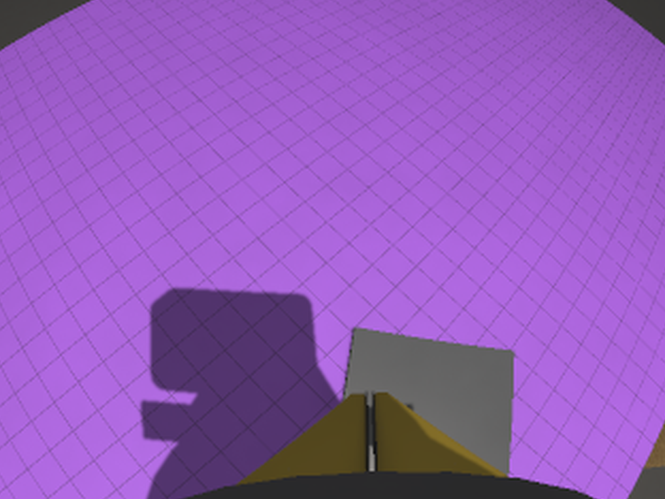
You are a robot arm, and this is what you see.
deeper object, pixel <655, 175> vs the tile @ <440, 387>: pixel <655, 175>
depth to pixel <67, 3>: 155.9 cm
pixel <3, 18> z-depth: 149.0 cm
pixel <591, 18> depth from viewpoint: 45.2 cm
